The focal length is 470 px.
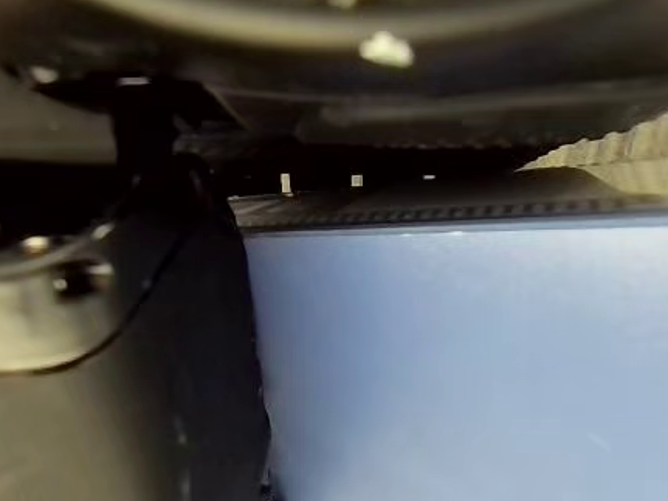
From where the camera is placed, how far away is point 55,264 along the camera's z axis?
0.04 m

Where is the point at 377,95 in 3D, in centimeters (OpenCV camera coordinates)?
(0.5, -1.7, 5.3)

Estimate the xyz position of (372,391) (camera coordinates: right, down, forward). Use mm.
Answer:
(6, 23, 75)

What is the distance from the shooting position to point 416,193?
0.08m

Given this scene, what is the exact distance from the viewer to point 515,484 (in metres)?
0.07

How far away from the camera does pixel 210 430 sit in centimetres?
6.3

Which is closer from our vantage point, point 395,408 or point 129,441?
point 129,441

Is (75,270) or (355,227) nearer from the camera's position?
(75,270)

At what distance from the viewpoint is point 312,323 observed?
0.08 m

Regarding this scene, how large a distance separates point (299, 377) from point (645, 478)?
52 millimetres

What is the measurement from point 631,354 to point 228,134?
2.39 inches

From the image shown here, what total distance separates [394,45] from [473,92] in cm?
1.1

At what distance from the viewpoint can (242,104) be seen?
0.184ft

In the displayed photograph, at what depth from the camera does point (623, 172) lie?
6.8cm

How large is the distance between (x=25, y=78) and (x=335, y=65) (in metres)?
0.04

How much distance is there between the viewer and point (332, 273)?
0.07 meters

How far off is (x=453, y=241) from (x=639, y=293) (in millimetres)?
23

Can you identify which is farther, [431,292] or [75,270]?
[431,292]

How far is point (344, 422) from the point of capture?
0.260ft

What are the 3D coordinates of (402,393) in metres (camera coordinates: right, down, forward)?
(0.011, 0.023, 0.073)

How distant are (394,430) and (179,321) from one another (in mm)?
41
